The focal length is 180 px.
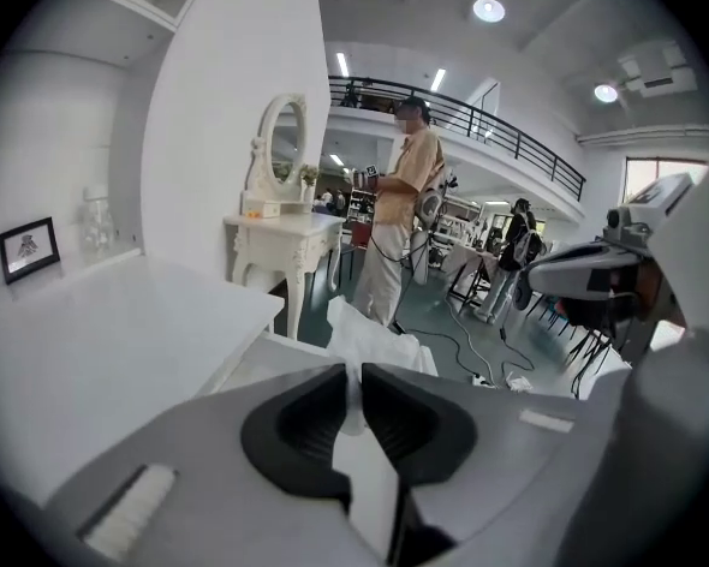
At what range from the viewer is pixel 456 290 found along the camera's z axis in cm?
272.3

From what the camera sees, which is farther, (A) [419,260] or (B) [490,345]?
(B) [490,345]

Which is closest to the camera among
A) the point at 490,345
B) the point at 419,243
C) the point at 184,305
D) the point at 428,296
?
the point at 184,305

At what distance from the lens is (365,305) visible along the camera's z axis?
1.527 metres

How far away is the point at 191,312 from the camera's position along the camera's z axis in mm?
183

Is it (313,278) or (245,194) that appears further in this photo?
(313,278)

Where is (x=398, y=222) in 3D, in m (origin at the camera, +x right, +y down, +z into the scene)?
(0.267, -0.369, 1.049)

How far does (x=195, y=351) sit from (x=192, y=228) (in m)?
0.727

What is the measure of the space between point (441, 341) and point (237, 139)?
2.126 meters

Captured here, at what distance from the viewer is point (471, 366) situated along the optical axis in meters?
1.355

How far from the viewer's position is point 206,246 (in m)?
0.678

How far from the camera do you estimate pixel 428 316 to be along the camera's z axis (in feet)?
6.549

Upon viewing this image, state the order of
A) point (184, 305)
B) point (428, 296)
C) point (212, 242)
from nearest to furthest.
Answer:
point (184, 305) < point (212, 242) < point (428, 296)

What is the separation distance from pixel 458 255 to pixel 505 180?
9.802 feet

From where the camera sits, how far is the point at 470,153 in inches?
113.96

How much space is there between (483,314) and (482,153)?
3389 mm

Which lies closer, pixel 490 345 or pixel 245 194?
pixel 245 194

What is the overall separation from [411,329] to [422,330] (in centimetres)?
11.7

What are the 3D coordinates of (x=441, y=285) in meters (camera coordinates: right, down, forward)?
(1.560, 0.040, 3.064)

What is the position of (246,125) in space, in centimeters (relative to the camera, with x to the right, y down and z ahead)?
(-53.9, -78.8, 63.8)

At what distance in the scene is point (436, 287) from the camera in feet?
9.534

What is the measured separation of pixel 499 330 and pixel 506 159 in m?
3.674

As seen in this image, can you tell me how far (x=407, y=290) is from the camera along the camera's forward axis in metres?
2.570
